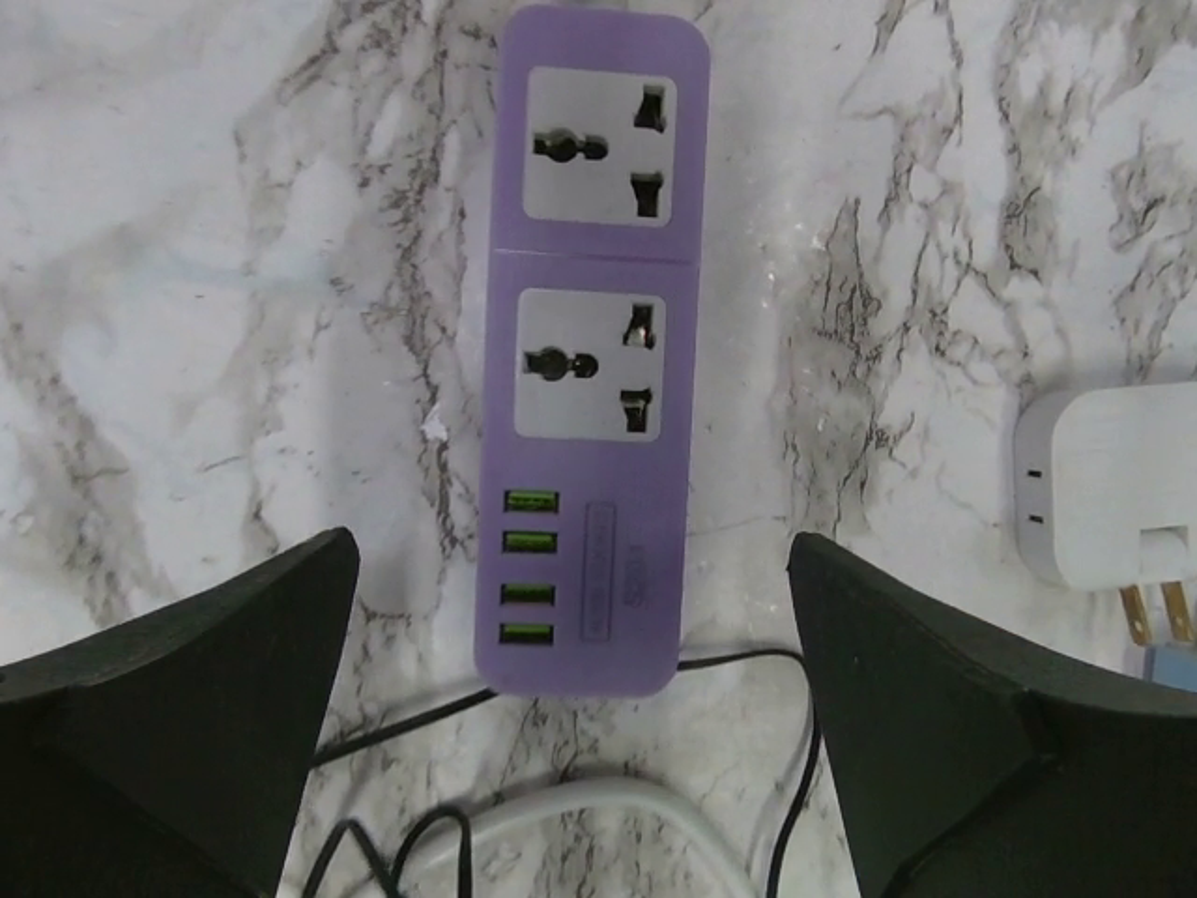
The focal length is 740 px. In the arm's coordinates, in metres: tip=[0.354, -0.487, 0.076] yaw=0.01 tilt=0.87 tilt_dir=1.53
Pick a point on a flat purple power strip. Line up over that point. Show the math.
Flat purple power strip: pixel (595, 356)
Spot straight below the gripper: (569, 538)
Error right in the image: about 0.005 m
Error up in the image: about 0.042 m
Image right, in the arm's axes = (cos(yaw), sin(yaw)) = (cos(0.01), sin(0.01)) = (1.000, 0.010)
Image up, in the arm's axes = (-sin(yaw), cos(yaw)) = (-0.010, 1.000)
Move = error right * image right + error up * image up = 0.005 * (1.000, 0.010) + 0.042 * (-0.010, 1.000) = (0.005, 0.042) m
Target = tip + move = (0.354, -0.487) + (0.005, 0.042) = (0.359, -0.445) m
Length of the move = sqrt(0.005^2 + 0.042^2) = 0.042 m
Lined up before moving (within 0.02 m)? 0.042 >= 0.02, so no
